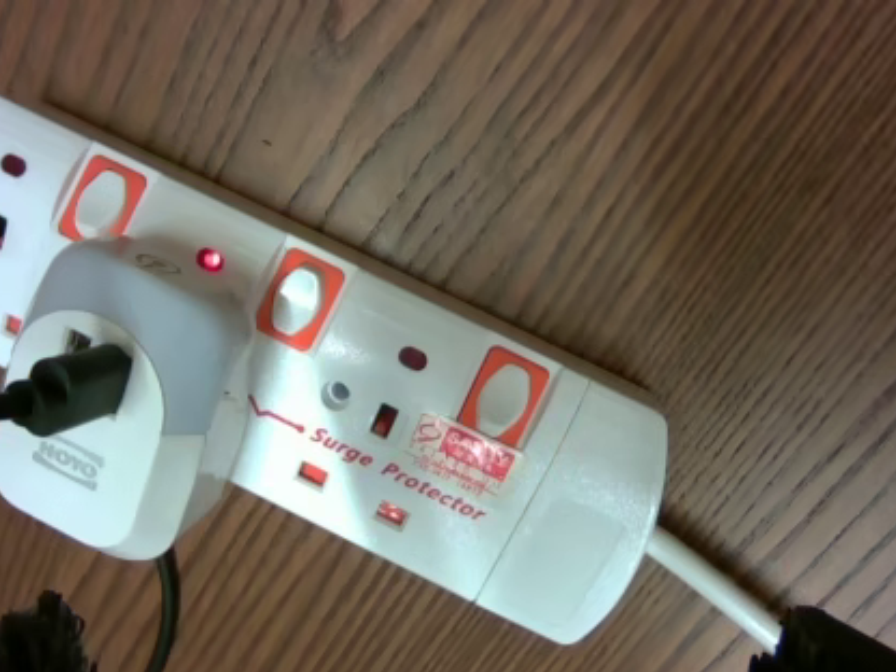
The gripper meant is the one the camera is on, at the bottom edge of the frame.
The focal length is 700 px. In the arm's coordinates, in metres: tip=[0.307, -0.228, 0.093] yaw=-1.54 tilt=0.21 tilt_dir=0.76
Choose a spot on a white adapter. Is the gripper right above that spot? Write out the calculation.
White adapter: pixel (113, 421)
Going straight down, the gripper lands at: (485, 444)
Gap right in the image ≈ -0.075 m
Gap up in the image ≈ 0.013 m
Image right, in the arm's axes = (cos(yaw), sin(yaw)) = (cos(-1.54), sin(-1.54)) = (0.031, -1.000)
Image up, in the arm's axes = (-sin(yaw), cos(yaw)) = (1.000, 0.031)
Move = gap right * image right + gap up * image up = -0.075 * (0.031, -1.000) + 0.013 * (1.000, 0.031) = (0.011, 0.075) m
Goal = tip + move = (0.307, -0.228) + (0.011, 0.075) = (0.318, -0.153) m
Distance to move = sqrt(0.011^2 + 0.075^2) = 0.076 m
Lined up (within 0.02 m)? 0.076 >= 0.02, so no
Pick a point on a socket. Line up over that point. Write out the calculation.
Socket: pixel (406, 410)
Going straight down, the gripper lands at: (485, 444)
Gap right in the image ≈ -0.019 m
Gap up in the image ≈ 0.008 m
Image right, in the arm's axes = (cos(yaw), sin(yaw)) = (cos(-1.54), sin(-1.54)) = (0.031, -1.000)
Image up, in the arm's axes = (-sin(yaw), cos(yaw)) = (1.000, 0.031)
Move = gap right * image right + gap up * image up = -0.019 * (0.031, -1.000) + 0.008 * (1.000, 0.031) = (0.007, 0.019) m
Goal = tip + move = (0.307, -0.228) + (0.007, 0.019) = (0.314, -0.209) m
Distance to move = sqrt(0.007^2 + 0.019^2) = 0.02025 m
Already lined up (within 0.02 m)? 0.02025 >= 0.02, so no
